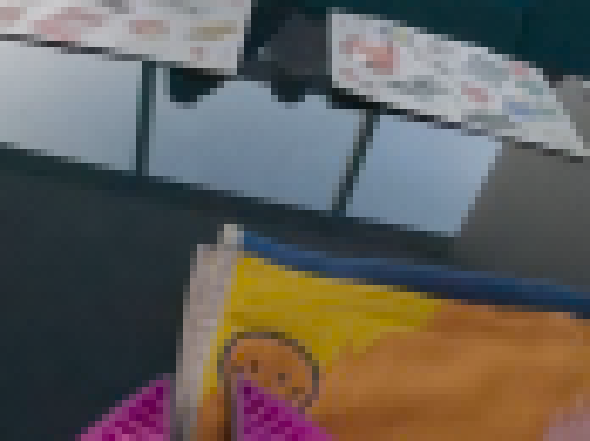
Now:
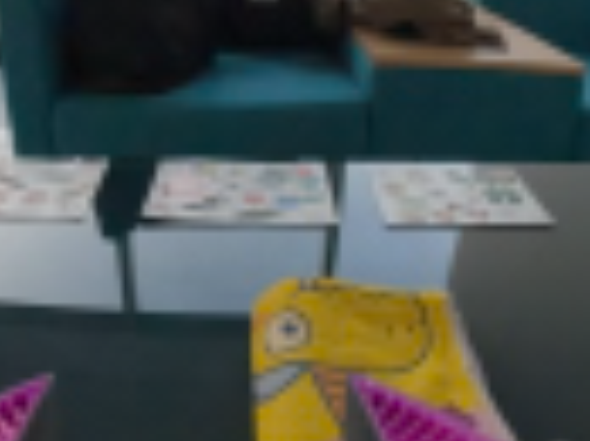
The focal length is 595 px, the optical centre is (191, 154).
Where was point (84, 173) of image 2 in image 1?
[218, 5]
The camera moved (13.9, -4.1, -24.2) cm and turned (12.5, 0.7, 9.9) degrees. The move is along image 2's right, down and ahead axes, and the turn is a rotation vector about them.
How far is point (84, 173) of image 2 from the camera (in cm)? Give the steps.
Match in image 1: (218, 5)
Lens distortion: small
With the camera's turn undone = (218, 5) rotated by (-12.5, -0.7, -9.9) degrees = (196, 136)
Disparity in x = 196 - 84 = 112 px
Pixels from centre = 196 - 191 = 5 px
Depth = (focal length · move right - pixels from centre · move ahead) / disparity = (595 · 13.9 - 5 · (-24.2)) / 112 = (8270.5 - (-121)) / 112 = 8391.5 / 112 = 74.9 cm
